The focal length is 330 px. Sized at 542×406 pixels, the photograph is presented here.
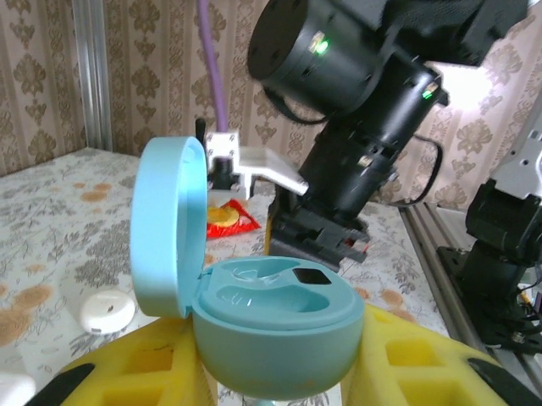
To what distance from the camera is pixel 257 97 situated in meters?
0.701

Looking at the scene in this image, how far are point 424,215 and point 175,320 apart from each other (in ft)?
2.194

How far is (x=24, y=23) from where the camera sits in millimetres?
569

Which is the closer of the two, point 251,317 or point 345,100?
point 251,317

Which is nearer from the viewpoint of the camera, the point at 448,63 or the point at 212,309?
the point at 212,309

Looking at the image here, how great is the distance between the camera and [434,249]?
534 mm

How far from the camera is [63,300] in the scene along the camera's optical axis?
13.15 inches

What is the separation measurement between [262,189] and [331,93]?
49.5 centimetres

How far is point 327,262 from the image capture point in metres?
0.239

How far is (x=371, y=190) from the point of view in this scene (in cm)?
23.1

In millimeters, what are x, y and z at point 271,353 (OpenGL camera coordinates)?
(0, -27, -59)

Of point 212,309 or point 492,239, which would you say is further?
point 492,239

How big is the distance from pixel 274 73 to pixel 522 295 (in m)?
0.475

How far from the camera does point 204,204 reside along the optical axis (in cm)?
9.9

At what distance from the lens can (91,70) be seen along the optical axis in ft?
2.351

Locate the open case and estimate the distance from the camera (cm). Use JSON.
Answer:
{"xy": [275, 326], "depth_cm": 5.9}

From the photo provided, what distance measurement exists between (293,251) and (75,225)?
370mm

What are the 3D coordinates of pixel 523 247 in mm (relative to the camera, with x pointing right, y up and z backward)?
(277, -49, -362)
